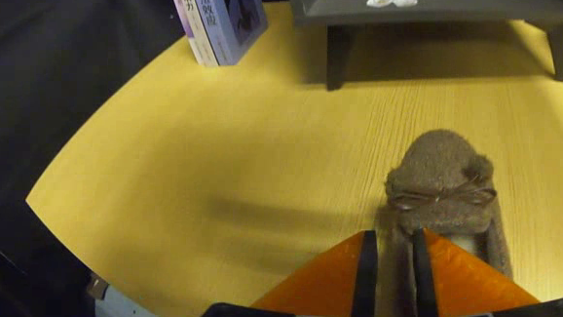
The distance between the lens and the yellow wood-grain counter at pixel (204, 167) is 37 centimeters.
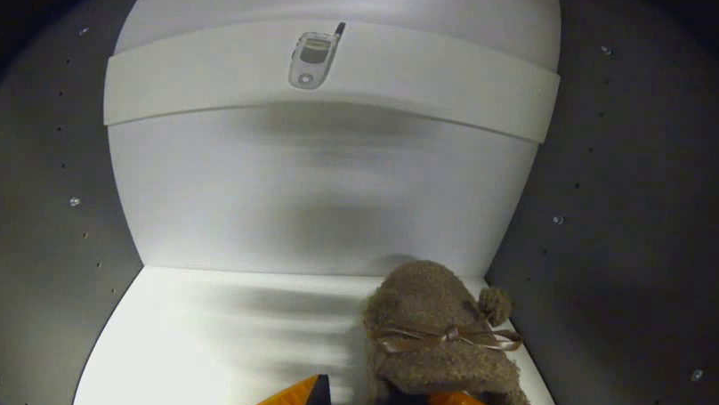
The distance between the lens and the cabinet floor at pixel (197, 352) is 15 centimeters.
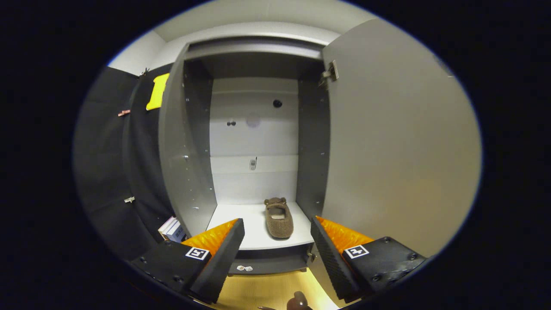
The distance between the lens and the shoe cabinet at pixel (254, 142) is 51 centimeters.
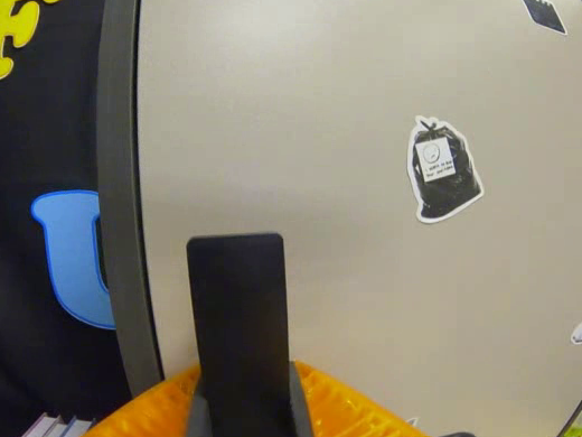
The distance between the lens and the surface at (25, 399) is 51 centimeters.
